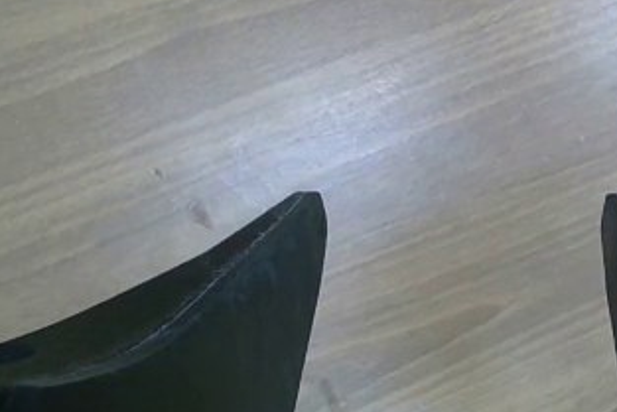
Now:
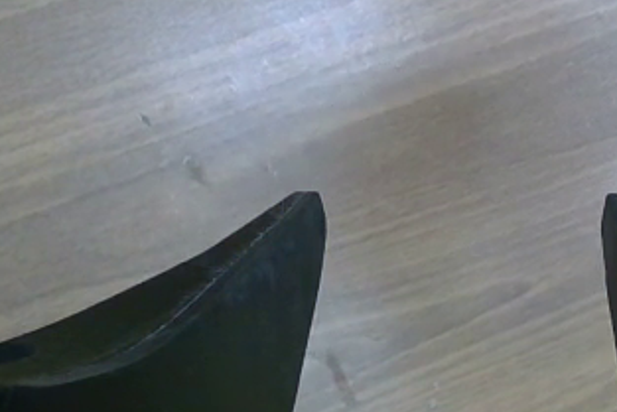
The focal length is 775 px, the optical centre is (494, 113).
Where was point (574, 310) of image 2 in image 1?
[544, 329]
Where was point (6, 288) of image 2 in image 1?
[38, 326]
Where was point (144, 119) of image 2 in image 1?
[157, 172]
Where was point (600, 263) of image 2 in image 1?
[565, 284]
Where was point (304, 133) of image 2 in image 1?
[294, 177]
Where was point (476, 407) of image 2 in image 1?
out of view
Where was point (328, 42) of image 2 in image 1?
[312, 98]
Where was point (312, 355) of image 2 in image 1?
[306, 380]
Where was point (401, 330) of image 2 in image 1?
[386, 353]
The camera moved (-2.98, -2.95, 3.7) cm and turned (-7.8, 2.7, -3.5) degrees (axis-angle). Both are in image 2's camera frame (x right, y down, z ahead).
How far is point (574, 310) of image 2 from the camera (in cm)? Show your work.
Match in image 1: (544, 329)
Lens distortion: small
Corrected for the turn = (544, 329) rotated by (7.8, -2.7, 3.5) degrees = (497, 220)
Shift in y = 220 − 310 = -90 px
Pixels from centre = 220 − 113 = 107 px
Depth = (focal length × move down − pixels from centre × move ahead) ÷ shift = (775 × (-2.95) − 107 × 3.7) ÷ (-90) = (-2286.25 − 395.9) ÷ (-90) = -2682.15 ÷ (-90) = 29.8 cm
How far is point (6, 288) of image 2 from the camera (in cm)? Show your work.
Match in image 1: (38, 326)
Lens distortion: small
Corrected for the turn = (38, 326) rotated by (7.8, -2.7, 3.5) degrees = (-9, 191)
Shift in y = 191 − 288 = -97 px
Pixels from centre = 191 − 113 = 78 px
Depth = (focal length × move down − pixels from centre × move ahead) ÷ shift = (775 × (-2.95) − 78 × 3.7) ÷ (-97) = (-2286.25 − 288.6) ÷ (-97) = -2574.85 ÷ (-97) = 26.5 cm
